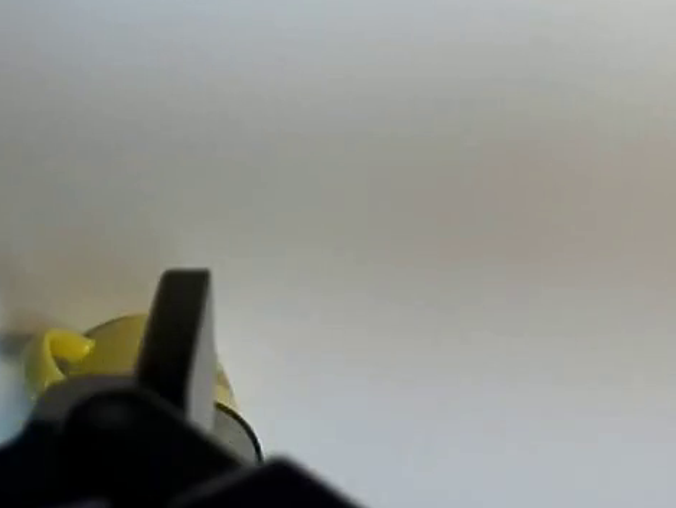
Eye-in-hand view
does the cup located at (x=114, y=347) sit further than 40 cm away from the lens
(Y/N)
Y
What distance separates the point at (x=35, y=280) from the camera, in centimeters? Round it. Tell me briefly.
The distance from the camera to the point at (x=35, y=280) is 53 cm.
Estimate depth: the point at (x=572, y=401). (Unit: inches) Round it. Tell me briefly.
The estimated depth of the point at (x=572, y=401) from the camera is 27 in.
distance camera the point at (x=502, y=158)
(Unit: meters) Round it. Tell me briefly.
From the viewpoint of this photo, the point at (x=502, y=158) is 0.57 m away.
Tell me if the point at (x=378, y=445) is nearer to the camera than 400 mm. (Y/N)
N
